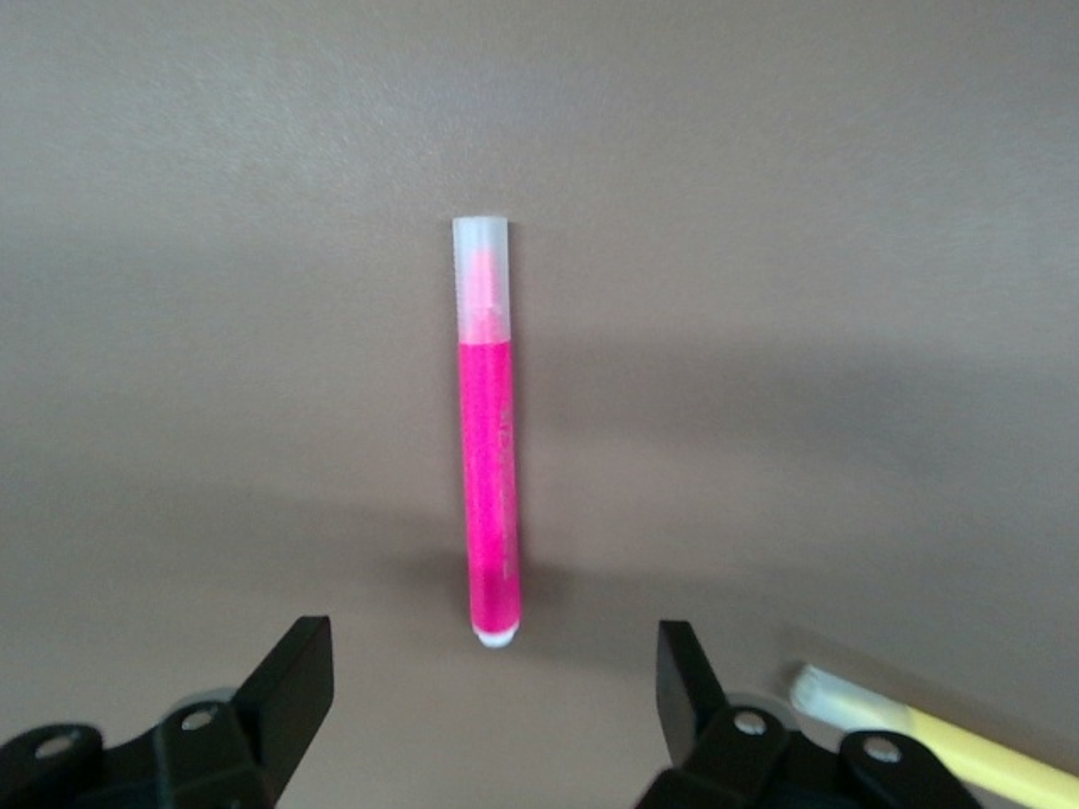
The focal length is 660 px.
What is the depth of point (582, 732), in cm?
22.7
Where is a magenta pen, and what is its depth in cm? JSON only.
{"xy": [481, 251], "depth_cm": 18.3}
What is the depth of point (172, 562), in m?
0.22
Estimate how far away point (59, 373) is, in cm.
20.5
